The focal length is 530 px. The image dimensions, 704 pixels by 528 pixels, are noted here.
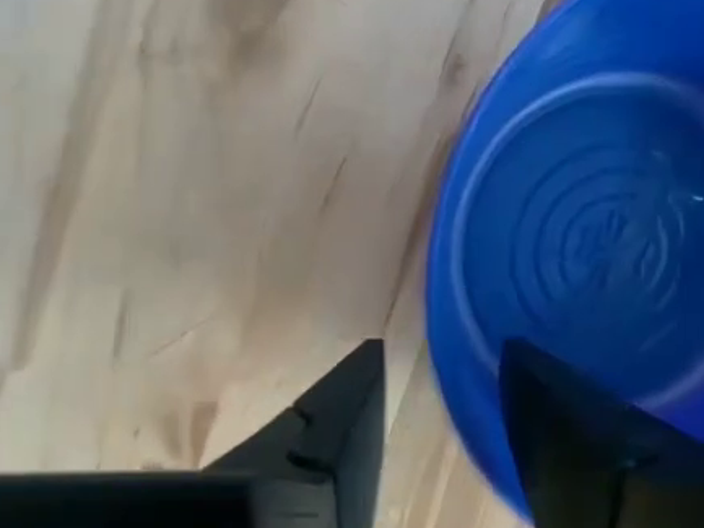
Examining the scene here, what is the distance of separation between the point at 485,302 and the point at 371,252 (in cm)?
3.0

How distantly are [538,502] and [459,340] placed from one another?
42 millimetres

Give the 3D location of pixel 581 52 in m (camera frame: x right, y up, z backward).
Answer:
(0.048, 0.045, -0.107)

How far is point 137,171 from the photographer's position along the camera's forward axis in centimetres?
12.2

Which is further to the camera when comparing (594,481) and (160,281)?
(160,281)

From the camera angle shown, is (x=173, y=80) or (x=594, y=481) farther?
(x=173, y=80)

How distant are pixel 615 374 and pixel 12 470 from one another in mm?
149

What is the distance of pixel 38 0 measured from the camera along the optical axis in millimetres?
116

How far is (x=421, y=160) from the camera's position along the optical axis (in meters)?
0.127

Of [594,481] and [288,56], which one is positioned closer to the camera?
[594,481]

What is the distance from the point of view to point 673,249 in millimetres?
124

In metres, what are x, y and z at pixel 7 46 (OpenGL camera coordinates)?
(-0.072, 0.046, -0.116)

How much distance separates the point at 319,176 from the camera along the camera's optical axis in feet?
0.412

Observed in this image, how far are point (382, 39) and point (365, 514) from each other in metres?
0.100

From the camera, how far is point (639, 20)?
10.2cm

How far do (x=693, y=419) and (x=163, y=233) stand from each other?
13.7 cm

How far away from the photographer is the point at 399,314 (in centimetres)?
13.2

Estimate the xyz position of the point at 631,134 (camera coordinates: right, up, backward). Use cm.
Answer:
(6.6, 3.0, -11.8)

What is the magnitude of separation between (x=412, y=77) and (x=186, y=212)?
0.061m

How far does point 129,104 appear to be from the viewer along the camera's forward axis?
4.72 inches

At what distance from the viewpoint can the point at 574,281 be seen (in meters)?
0.123
